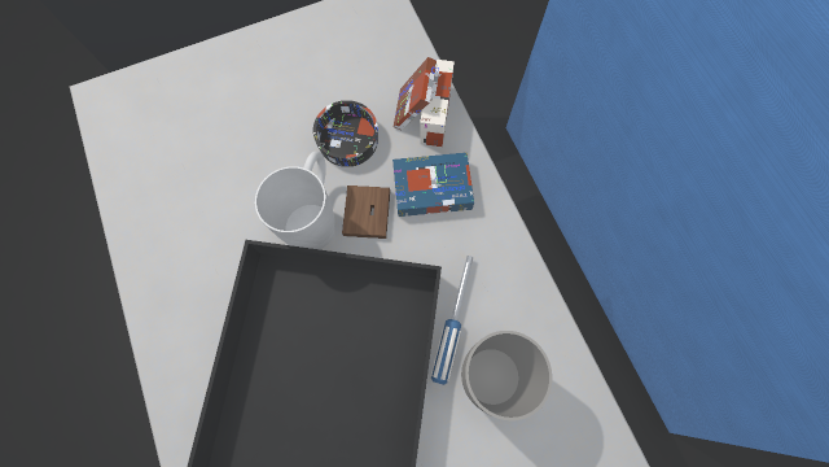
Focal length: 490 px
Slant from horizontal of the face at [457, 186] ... 0 deg
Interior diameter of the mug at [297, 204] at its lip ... 2.9 inches
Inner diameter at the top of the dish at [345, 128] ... 3.0 inches
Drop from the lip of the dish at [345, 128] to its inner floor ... 1.0 inches
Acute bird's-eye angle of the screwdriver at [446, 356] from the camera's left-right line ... 74 deg
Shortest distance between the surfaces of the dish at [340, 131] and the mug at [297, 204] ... 0.8 inches
